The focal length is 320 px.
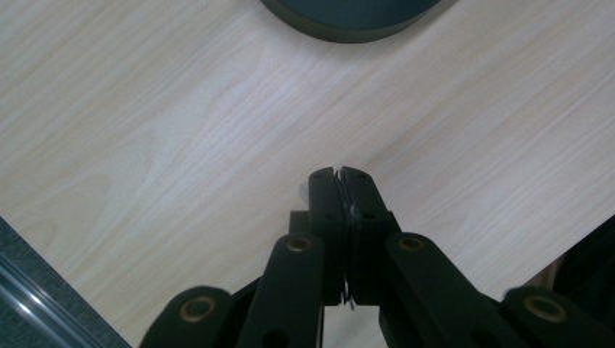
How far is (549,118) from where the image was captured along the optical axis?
0.717 feet

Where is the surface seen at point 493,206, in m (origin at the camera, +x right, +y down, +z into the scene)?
(0.133, 0.023, 0.224)

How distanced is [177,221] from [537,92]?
0.263 m

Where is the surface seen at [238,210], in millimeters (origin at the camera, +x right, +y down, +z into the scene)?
(-47, 25, 216)

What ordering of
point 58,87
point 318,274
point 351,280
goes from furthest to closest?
point 58,87 > point 351,280 > point 318,274

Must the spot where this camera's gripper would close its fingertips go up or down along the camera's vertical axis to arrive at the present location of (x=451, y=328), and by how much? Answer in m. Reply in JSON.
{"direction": "down", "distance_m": 0.017}

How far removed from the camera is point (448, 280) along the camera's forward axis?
0.198ft

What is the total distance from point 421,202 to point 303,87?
11.4 cm

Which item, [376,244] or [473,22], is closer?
[376,244]

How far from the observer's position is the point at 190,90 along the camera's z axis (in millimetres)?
205

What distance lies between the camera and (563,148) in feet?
0.727

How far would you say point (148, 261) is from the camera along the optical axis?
218 mm

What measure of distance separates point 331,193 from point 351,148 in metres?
0.124

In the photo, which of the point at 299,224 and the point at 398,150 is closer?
the point at 299,224

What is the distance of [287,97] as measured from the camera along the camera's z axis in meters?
0.208

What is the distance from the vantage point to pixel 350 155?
0.215 m

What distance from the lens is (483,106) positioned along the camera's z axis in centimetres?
21.5

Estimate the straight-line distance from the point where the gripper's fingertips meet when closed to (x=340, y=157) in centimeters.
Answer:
10.4

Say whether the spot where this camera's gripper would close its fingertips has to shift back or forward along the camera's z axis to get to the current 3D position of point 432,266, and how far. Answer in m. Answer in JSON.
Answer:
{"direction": "back", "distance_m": 0.049}

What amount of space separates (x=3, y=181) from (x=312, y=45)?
222 mm

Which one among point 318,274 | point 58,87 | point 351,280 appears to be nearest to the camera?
point 318,274

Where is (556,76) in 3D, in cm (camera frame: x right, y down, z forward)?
(17.1, -6.8, 21.5)

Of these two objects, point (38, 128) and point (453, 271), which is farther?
point (38, 128)

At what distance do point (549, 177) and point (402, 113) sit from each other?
117 millimetres

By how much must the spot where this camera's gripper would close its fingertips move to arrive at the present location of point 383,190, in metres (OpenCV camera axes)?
(0.043, 0.004, 0.106)

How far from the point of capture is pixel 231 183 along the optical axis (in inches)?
8.41

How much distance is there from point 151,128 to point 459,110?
0.679 feet
